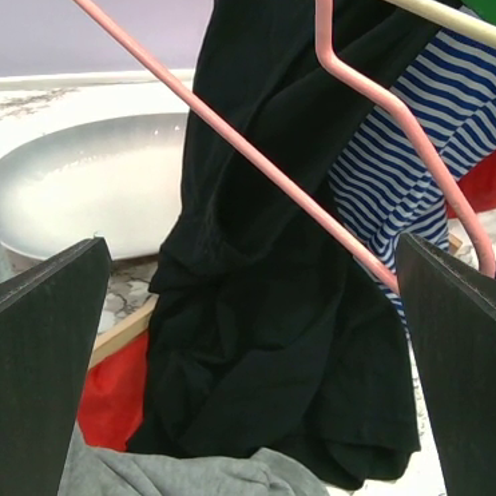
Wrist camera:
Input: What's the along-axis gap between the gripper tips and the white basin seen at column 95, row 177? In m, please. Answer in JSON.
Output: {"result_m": 0.282}
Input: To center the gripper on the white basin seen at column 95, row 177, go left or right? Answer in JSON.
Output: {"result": "left"}
